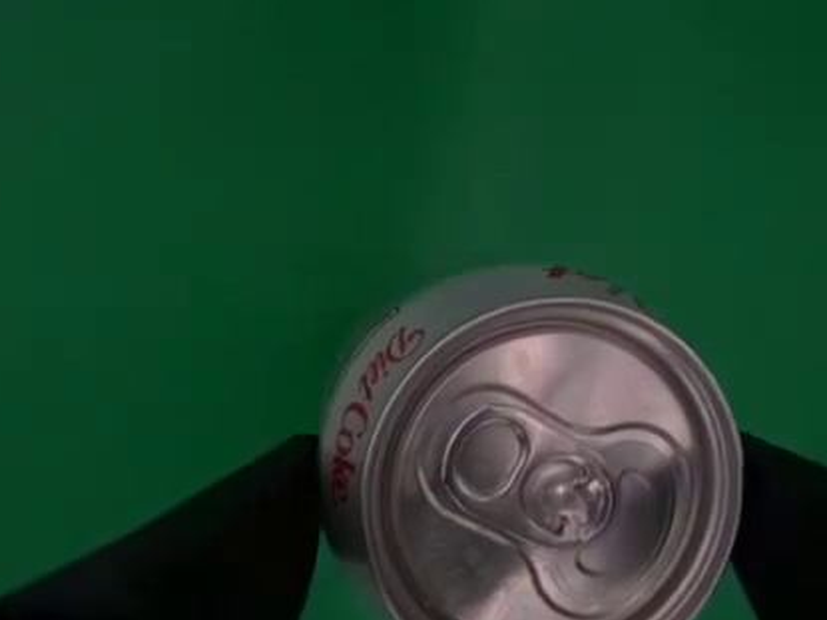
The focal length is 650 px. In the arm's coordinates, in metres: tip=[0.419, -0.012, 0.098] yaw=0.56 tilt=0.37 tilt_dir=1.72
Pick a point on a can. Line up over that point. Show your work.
Can: pixel (533, 457)
Going straight down, the gripper lands at: (510, 465)
Error right in the image ≈ -0.003 m
Error up in the image ≈ 0.005 m
Image right, in the arm's axes = (cos(yaw), sin(yaw)) = (cos(0.56), sin(0.56)) = (0.847, 0.531)
Image up, in the arm's axes = (-sin(yaw), cos(yaw)) = (-0.531, 0.847)
Move = error right × image right + error up × image up = -0.003 × (0.847, 0.531) + 0.005 × (-0.531, 0.847) = (-0.005, 0.003) m
Goal = tip + move = (0.419, -0.012) + (-0.005, 0.003) = (0.414, -0.009) m
Distance to move = √((-0.005)² + 0.003²) = 0.006 m
Lined up to begin with (within 0.02 m)? 0.006 < 0.02, so yes
